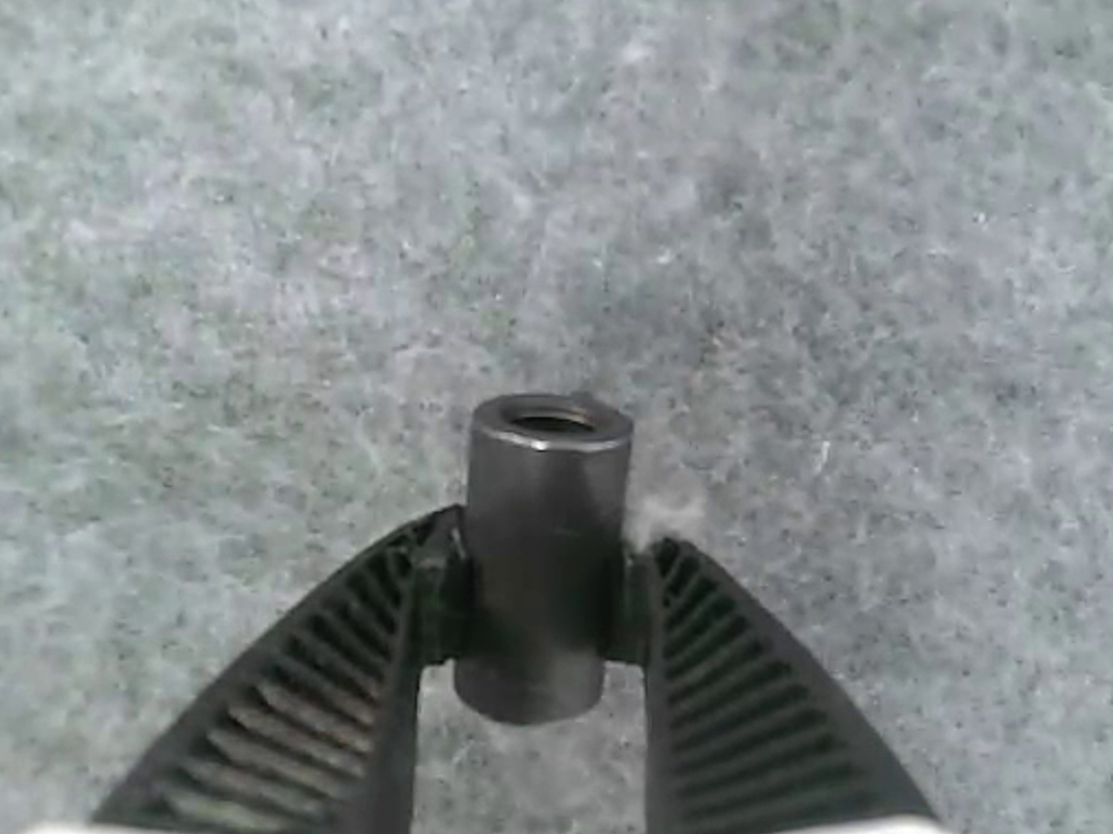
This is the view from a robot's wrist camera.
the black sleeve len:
1.6 in
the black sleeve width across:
0.8 in
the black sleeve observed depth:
4.5 in
